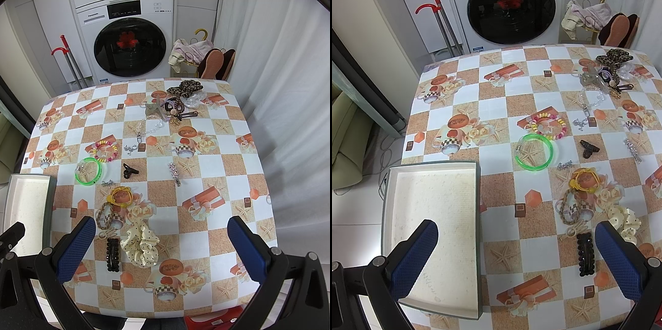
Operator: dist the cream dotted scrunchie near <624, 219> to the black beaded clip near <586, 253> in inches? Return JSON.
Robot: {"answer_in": 3.5}
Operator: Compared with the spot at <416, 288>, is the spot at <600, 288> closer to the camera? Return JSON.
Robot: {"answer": true}
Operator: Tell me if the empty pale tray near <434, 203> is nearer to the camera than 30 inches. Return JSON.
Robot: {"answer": true}
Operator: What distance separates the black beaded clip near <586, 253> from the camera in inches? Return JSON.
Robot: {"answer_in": 10.8}
